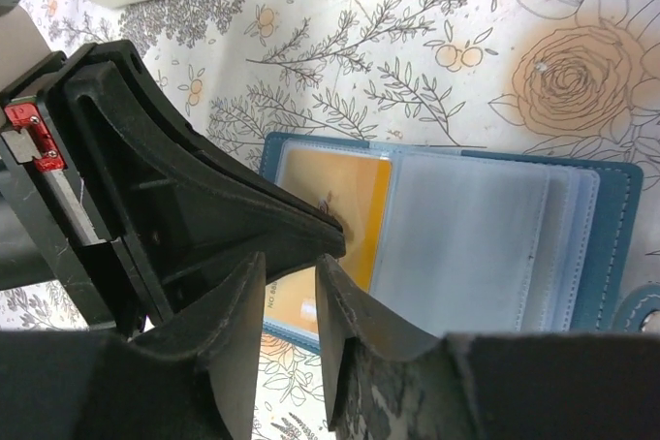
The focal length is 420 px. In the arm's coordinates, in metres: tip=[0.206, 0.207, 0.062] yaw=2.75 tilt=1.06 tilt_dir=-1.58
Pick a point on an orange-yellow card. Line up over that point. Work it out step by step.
Orange-yellow card: pixel (337, 180)
Where the gripper would land: (358, 258)
Offset right in the picture ~ -0.010 m
Offset up in the picture ~ 0.037 m
Picture right, in the arm's axes = (cos(yaw), sin(yaw)) = (cos(2.75), sin(2.75)) = (-0.924, 0.382)
Picture up, in the arm's axes = (-sin(yaw), cos(yaw)) = (-0.382, -0.924)
Move = offset right * picture right + offset up * picture up = -0.010 * (-0.924, 0.382) + 0.037 * (-0.382, -0.924) = (-0.005, -0.038) m
New position = tip + move = (0.206, 0.207) + (-0.005, -0.038) = (0.201, 0.169) m
Distance to move = sqrt((-0.005)**2 + (-0.038)**2) = 0.038 m
Already lined up (within 0.02 m)? 0.038 >= 0.02, so no
